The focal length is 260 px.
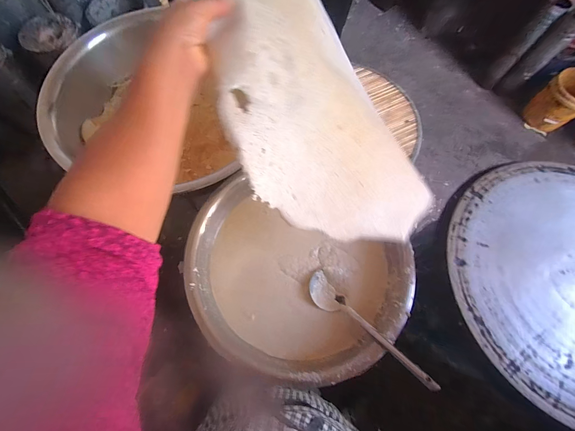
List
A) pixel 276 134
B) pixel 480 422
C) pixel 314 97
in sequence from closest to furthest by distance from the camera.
pixel 276 134
pixel 314 97
pixel 480 422

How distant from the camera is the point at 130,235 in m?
0.220

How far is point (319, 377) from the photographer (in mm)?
563

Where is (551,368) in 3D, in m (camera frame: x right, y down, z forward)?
(0.551, 0.320, 0.546)

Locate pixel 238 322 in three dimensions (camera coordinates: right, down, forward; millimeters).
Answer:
(-125, 271, 664)

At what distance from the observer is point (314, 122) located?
35.7 cm

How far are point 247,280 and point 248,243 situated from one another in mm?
101

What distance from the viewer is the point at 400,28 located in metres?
1.951

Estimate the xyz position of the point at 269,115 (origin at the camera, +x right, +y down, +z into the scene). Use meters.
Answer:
(-0.021, -0.120, 0.315)

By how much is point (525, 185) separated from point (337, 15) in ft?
4.151

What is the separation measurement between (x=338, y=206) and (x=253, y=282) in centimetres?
40.6

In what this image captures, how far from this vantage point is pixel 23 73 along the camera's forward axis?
1.300m

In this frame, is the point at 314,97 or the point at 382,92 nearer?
the point at 314,97

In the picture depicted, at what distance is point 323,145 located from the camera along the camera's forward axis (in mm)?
368

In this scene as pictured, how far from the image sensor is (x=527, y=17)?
1.480 meters

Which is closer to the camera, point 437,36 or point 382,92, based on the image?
point 382,92

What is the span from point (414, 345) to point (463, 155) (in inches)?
47.21

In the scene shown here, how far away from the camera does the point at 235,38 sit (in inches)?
11.78

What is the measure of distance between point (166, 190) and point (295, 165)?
16.1 cm

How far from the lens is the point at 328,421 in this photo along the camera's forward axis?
32.7 cm

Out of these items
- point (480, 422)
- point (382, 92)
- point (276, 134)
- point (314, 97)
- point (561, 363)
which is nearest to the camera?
point (276, 134)

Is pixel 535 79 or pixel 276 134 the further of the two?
pixel 535 79

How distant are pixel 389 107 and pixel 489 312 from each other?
2.549 ft
